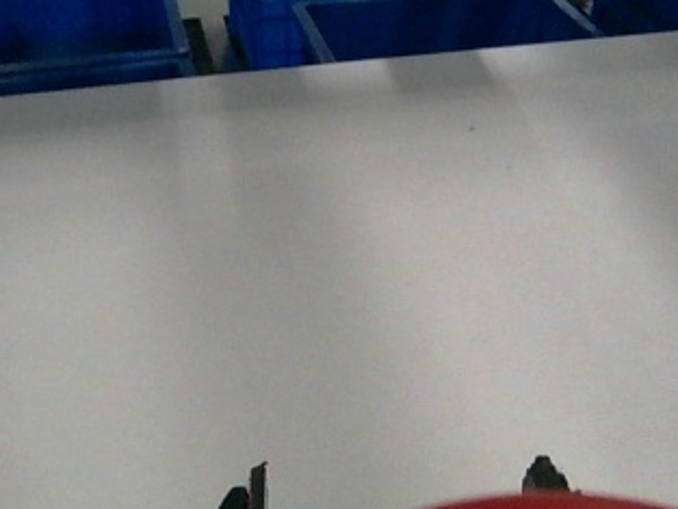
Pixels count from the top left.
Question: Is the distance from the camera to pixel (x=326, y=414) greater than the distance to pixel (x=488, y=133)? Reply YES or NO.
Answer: NO

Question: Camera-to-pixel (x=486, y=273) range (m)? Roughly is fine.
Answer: 0.40

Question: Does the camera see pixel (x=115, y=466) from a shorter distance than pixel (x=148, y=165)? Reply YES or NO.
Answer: YES

